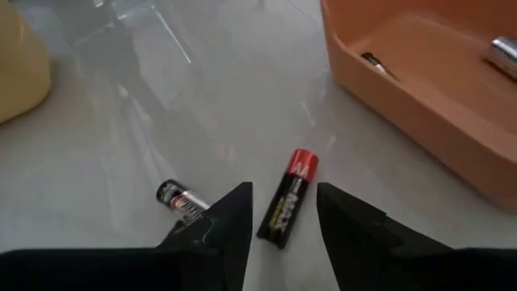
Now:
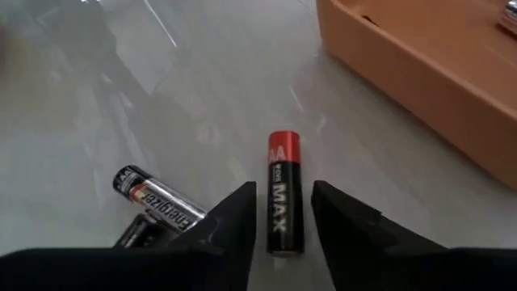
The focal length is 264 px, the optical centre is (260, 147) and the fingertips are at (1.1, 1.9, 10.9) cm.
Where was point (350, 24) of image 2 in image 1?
[355, 64]
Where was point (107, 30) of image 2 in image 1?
[133, 53]
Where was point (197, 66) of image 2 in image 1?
[215, 87]
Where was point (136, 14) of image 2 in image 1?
[154, 31]
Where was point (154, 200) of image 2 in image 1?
[192, 208]
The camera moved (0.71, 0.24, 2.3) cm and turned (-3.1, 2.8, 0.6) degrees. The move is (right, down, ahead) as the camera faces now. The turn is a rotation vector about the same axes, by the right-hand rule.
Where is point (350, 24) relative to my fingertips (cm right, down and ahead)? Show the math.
Match in image 1: (355, 64)
Lens distortion: small
Corrected for the turn = (355, 64) rotated by (3.1, -2.8, -0.6) degrees = (341, 49)
Shift in y = 49 - 24 = 25 px
Pixels from centre = 49 - 147 = -98 px
Depth = (focal length * move down - pixels from centre * move ahead) / shift = (264 * 0.24 - (-98) * 2.3) / 25 = (63.36 - (-225.4)) / 25 = 288.76 / 25 = 11.6 cm
Right of the camera = (x - centre x) * depth / focal length = (350 - 260) * 11.6 / 264 = 4.0 cm
Down from the camera = (y - centre y) * depth / focal length = (24 - 147) * 11.6 / 264 = -5.4 cm
Offset = (right, down, depth) - fingertips = (4.0, -5.4, 11.6) - (1.1, 1.9, 10.9) = (2.9, -7.3, 0.7) cm
Between the fingers? no
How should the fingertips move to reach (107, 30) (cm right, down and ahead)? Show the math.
Match in image 1: (133, 53)
Lens distortion: small
Corrected for the turn = (133, 53) rotated by (3.1, -2.8, -0.6) degrees = (113, 35)
Shift in x = 113 - 107 = 6 px, too small to triangulate
Depth ~ 18.9 cm
Right of the camera ~ -11.2 cm
Down from the camera ~ -8.5 cm
Offset = (right, down, depth) - fingertips = (-11.2, -8.5, 18.9) - (1.1, 1.9, 10.9) = (-12.3, -10.4, 8.0) cm
Between the fingers? no
